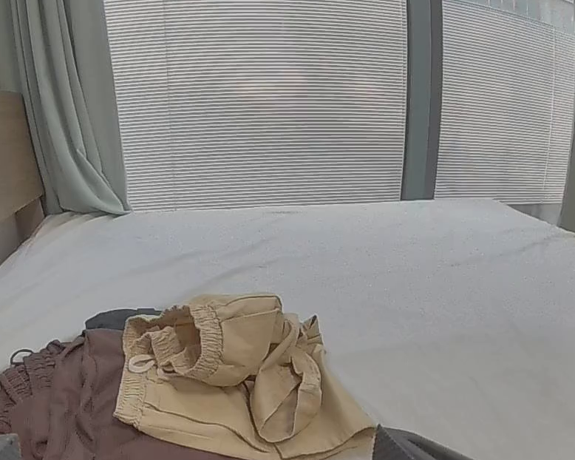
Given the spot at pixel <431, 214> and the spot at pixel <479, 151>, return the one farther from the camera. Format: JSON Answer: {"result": "spot at pixel <479, 151>"}
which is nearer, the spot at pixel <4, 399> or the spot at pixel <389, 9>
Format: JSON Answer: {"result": "spot at pixel <4, 399>"}
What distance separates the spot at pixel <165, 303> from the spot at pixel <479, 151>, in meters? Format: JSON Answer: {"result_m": 1.66}
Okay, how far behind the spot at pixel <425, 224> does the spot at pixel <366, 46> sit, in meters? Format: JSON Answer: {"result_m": 0.26}
